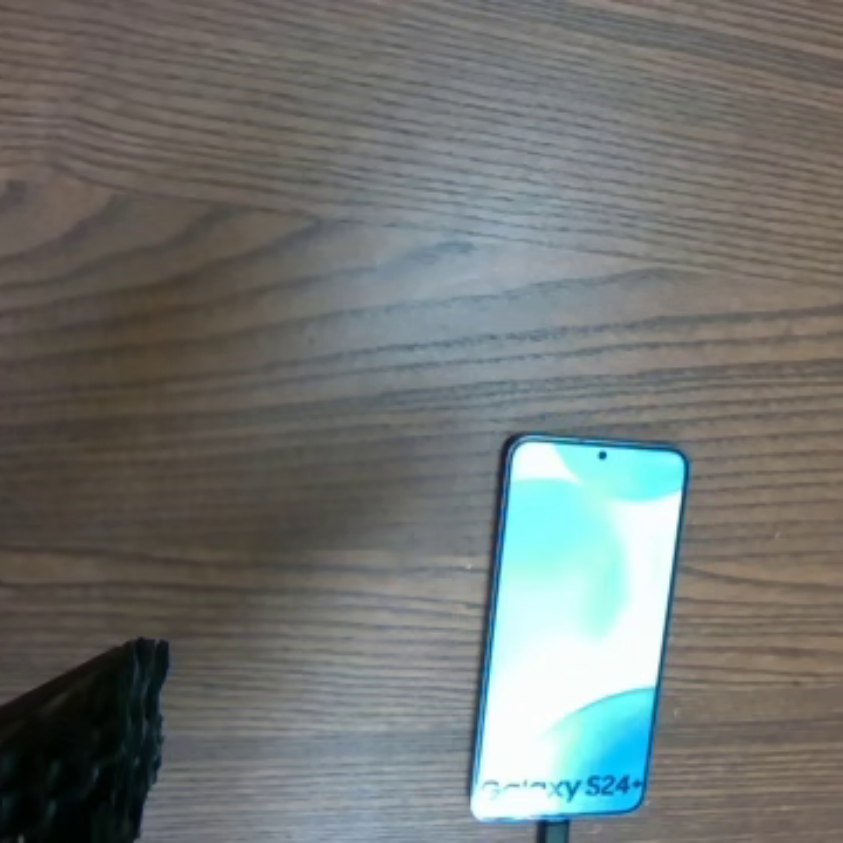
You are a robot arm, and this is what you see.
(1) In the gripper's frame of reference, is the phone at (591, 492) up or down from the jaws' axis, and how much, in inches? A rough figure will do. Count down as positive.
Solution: 3
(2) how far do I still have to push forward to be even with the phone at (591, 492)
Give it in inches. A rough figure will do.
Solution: 7
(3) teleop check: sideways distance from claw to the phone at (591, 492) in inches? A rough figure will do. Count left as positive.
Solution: -1
